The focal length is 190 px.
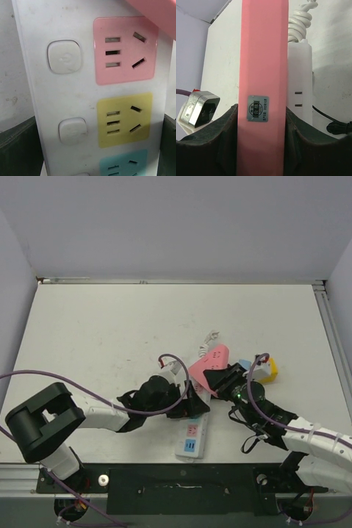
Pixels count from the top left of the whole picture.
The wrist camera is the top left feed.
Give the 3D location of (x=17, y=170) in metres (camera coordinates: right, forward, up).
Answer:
(-0.035, 0.100, -0.042)

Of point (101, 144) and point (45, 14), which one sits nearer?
point (45, 14)

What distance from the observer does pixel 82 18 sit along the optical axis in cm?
8.3

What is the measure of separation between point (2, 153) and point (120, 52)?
6.9cm

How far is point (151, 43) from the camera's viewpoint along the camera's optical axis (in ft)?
0.301

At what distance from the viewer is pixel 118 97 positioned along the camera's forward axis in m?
0.099

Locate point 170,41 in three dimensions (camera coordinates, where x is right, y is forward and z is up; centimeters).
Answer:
(4.1, 9.3, 2.3)

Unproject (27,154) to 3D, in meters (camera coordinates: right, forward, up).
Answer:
(-0.034, 0.111, -0.037)

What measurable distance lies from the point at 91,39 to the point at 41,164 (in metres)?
0.090

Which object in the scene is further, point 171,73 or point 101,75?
point 171,73

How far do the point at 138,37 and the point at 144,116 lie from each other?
0.146ft

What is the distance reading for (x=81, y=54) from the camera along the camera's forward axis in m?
0.088

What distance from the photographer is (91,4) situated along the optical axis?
0.267ft

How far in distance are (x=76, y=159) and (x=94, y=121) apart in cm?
2.6

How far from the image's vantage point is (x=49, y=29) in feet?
0.270

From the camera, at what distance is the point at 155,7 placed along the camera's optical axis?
6.3 cm

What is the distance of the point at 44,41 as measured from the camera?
84mm

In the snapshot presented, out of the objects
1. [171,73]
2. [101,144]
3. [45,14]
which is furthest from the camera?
[171,73]

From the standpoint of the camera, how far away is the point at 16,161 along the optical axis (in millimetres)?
99

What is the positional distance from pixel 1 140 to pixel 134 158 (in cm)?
7.6

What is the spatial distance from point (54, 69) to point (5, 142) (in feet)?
0.134

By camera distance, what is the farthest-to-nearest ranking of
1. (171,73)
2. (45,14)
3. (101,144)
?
(171,73) > (101,144) > (45,14)
